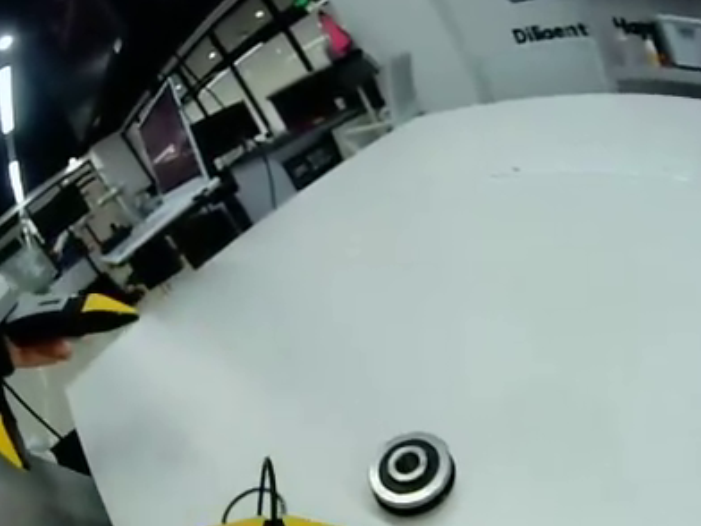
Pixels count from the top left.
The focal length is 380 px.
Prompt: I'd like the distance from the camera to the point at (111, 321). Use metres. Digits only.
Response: 0.240

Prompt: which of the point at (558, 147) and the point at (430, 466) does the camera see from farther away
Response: point at (558, 147)

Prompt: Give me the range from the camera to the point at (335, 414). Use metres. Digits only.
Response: 0.235

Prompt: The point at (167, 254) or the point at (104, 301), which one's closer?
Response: point at (104, 301)

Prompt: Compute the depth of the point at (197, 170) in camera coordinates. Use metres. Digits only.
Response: 0.704

